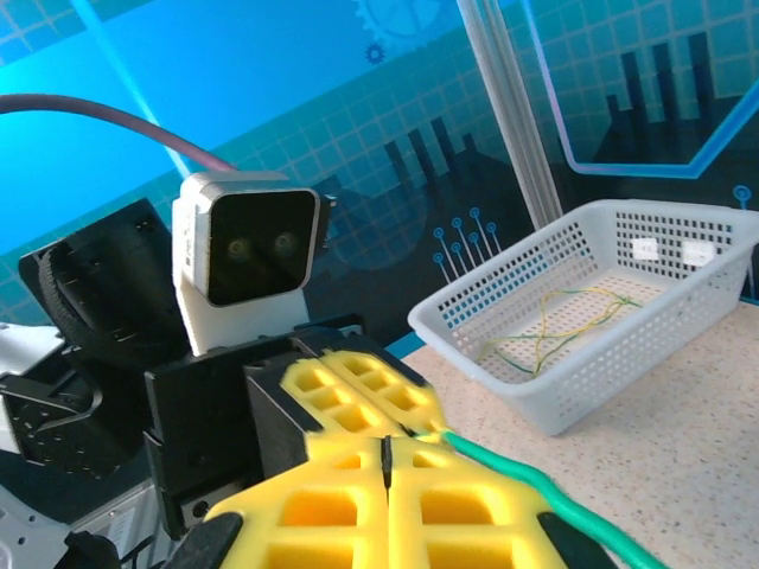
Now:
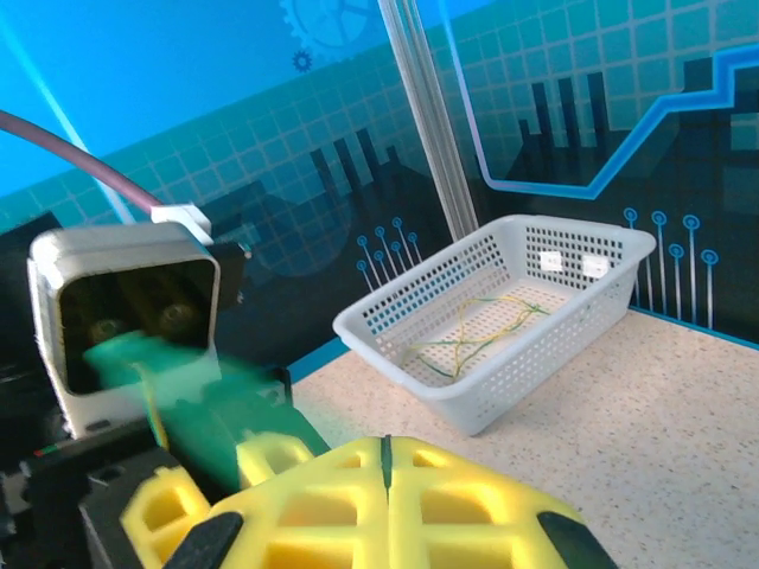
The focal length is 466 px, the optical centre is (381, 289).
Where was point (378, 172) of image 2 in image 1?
[454, 161]
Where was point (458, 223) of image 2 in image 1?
[540, 211]
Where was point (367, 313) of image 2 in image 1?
[442, 306]
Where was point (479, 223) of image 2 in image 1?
[564, 210]
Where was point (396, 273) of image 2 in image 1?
[474, 265]
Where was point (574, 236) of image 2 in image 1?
[672, 220]
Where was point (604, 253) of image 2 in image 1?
[709, 238]
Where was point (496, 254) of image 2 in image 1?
[582, 242]
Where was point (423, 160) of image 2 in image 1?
[502, 146]
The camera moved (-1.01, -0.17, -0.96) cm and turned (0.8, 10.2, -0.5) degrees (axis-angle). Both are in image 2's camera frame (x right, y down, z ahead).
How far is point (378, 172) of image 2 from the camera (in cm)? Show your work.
In image 1: (454, 161)
Lens distortion: small
Corrected for the turn = (454, 161) rotated by (-0.8, -10.2, 0.5) degrees = (371, 170)
Parallax in x = 371 - 378 = -7 px, too small to triangulate
Estimated depth ≈ 78.6 cm
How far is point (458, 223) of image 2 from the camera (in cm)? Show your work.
In image 1: (540, 211)
Lens distortion: small
Corrected for the turn = (540, 211) rotated by (-0.8, -10.2, 0.5) degrees = (452, 222)
Parallax in x = 452 - 458 = -6 px, too small to triangulate
Estimated depth ≈ 86.5 cm
